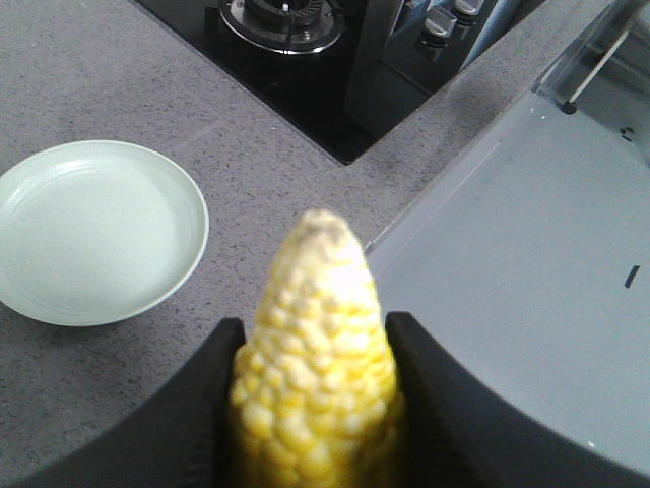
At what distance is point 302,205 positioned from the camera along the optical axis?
1.746 feet

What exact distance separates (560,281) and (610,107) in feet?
3.310

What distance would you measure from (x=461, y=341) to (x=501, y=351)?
117mm

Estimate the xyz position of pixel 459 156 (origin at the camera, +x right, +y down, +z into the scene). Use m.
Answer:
(0.183, -0.083, 0.627)

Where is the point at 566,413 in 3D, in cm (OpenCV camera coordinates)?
(67.3, 50.8, 134.3)

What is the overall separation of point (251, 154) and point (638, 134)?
210.9 cm

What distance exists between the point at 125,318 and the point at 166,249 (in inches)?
3.27

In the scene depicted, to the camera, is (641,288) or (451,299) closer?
(451,299)

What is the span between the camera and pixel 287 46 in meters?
0.656

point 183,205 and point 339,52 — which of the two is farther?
point 339,52

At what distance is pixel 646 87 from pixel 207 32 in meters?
2.289

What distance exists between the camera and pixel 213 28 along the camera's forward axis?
2.165 feet

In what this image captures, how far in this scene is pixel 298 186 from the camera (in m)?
0.546

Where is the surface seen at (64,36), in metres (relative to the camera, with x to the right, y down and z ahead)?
(-0.298, -0.223, 0.603)

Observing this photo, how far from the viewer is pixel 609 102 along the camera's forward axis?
2.170 m

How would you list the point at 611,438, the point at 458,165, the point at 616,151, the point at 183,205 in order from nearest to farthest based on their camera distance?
the point at 183,205 < the point at 458,165 < the point at 611,438 < the point at 616,151

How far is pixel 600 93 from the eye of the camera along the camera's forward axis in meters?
2.193

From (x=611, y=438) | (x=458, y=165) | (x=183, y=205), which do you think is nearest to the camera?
(x=183, y=205)

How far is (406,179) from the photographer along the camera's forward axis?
1.919ft

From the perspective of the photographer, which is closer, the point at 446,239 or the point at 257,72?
the point at 257,72

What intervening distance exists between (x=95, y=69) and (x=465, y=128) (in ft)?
1.506

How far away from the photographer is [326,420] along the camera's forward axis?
0.088 meters

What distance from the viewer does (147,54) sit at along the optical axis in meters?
0.614
